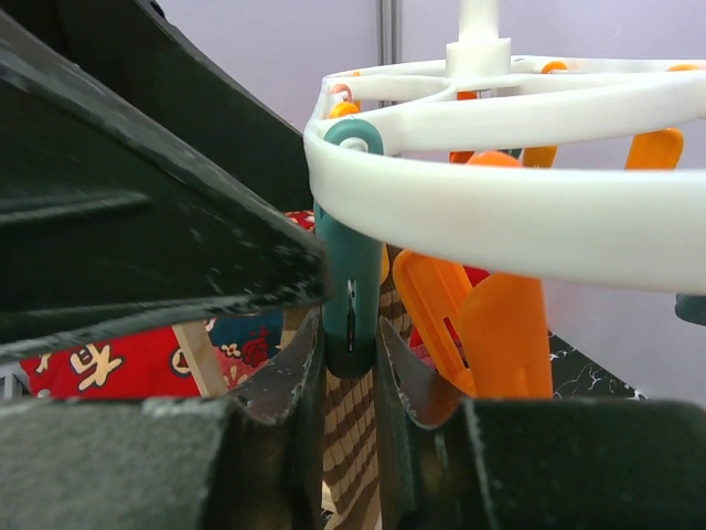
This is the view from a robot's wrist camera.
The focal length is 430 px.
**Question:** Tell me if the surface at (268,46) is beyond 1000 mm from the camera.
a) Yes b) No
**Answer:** b

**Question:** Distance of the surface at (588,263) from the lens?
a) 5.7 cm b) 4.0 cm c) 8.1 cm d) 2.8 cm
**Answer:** a

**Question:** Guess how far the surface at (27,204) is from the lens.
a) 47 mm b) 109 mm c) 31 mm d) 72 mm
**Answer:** d

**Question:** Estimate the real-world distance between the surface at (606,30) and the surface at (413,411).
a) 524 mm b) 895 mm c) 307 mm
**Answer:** a

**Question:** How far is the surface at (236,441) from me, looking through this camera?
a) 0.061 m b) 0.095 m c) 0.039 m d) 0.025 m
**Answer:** c

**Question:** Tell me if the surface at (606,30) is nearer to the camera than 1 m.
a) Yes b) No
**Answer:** a

